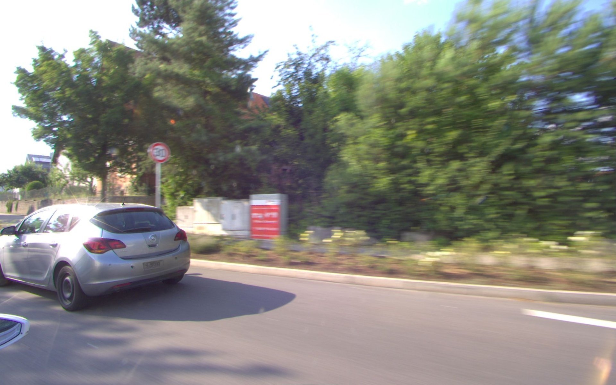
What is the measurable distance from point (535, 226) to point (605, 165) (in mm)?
2053

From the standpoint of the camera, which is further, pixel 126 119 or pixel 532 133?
pixel 126 119

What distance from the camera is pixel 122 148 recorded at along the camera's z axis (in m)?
12.0

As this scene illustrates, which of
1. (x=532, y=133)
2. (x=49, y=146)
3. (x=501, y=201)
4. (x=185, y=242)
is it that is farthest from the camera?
(x=49, y=146)

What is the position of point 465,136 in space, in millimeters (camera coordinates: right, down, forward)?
(4236, -1588, 8475)

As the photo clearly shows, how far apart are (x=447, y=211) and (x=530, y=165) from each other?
2.41m

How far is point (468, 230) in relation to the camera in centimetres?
844

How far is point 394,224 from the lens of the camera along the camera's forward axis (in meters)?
9.08

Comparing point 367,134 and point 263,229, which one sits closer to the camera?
point 367,134

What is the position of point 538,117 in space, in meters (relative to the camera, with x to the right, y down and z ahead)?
(5.75, -1.93, 7.86)

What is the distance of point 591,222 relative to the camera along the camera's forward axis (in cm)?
767

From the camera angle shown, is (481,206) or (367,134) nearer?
(481,206)

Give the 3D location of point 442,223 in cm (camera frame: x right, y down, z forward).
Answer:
(364, 66, 855)

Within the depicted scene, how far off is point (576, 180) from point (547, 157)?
2.58 ft

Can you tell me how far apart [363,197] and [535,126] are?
461 cm

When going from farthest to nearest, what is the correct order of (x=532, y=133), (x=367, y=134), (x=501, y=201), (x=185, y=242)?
(x=367, y=134), (x=501, y=201), (x=532, y=133), (x=185, y=242)

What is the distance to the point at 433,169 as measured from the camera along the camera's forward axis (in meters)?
8.68

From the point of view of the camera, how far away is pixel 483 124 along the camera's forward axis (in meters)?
8.51

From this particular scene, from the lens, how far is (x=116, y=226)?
434 cm

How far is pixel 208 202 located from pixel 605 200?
12068 mm

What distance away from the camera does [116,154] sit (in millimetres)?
10738

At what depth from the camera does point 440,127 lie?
28.7 ft

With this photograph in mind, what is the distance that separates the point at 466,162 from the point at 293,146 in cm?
772
